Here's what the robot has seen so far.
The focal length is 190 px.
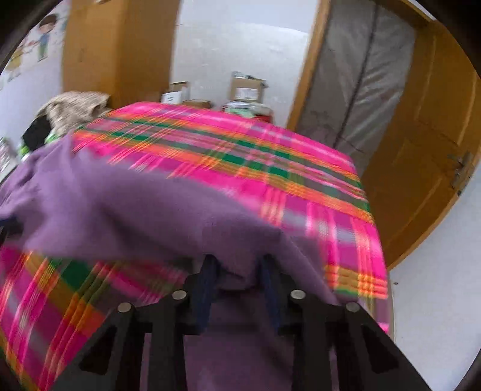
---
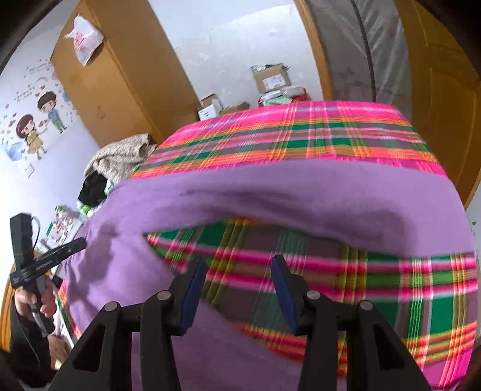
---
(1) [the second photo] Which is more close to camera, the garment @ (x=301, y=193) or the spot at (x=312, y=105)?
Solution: garment @ (x=301, y=193)
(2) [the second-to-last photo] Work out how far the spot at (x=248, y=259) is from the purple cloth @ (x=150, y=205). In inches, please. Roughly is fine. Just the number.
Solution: 3
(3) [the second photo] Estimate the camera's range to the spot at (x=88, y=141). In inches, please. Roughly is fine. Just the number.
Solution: 46
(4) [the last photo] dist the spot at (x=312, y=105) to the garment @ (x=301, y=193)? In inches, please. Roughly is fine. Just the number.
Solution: 14
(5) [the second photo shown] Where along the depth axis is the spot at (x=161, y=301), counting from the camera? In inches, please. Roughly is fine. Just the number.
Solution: 3
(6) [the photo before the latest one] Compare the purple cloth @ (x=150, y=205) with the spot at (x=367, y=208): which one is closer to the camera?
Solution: purple cloth @ (x=150, y=205)
